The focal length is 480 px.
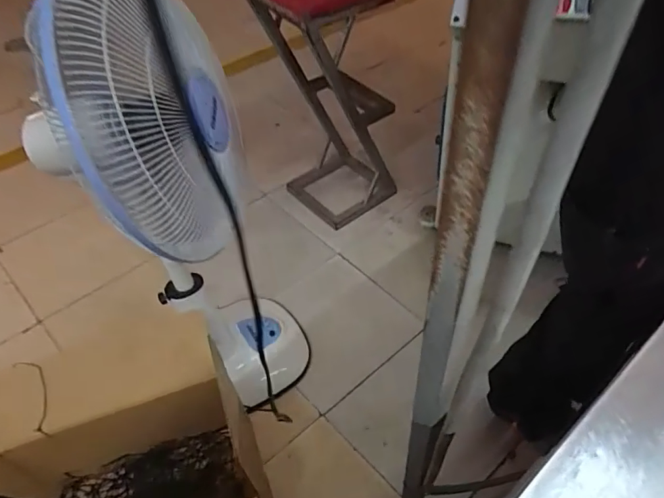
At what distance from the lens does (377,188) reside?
173.4 centimetres

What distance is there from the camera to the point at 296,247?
1.718 m

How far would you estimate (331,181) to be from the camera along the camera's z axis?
1.815 metres

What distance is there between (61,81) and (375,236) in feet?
3.908

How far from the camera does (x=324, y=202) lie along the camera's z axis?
5.838ft

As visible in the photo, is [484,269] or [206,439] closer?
[484,269]

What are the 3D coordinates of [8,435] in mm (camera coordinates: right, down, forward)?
(-804, 481, 1273)

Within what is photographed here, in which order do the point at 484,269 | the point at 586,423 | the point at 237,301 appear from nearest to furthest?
the point at 484,269 < the point at 586,423 < the point at 237,301

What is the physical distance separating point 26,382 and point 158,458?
419mm

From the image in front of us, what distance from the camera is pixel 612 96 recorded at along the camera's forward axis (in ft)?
1.339

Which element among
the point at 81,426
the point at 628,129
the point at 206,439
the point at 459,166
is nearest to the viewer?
the point at 459,166

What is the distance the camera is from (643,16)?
0.341 metres

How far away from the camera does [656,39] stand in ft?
1.187

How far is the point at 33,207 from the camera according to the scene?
6.177 feet

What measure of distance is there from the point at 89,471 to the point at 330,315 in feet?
2.538

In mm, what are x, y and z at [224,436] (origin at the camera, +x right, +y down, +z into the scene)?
(-263, 477, 1197)

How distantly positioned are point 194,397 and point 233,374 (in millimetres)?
199

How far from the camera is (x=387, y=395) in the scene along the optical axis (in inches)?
47.97

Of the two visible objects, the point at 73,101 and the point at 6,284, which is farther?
the point at 6,284

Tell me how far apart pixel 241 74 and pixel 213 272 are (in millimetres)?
1268

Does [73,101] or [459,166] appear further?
[73,101]

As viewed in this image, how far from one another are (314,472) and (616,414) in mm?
918

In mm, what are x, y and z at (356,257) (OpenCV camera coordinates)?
(96, 38, 1676)
